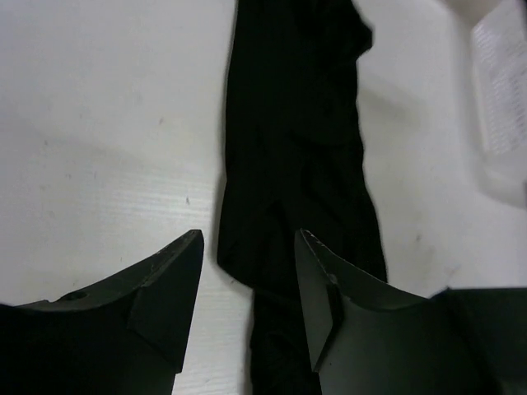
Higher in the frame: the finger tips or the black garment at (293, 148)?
the black garment at (293, 148)
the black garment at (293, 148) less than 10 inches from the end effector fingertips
yes
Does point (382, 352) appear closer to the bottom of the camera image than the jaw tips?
yes
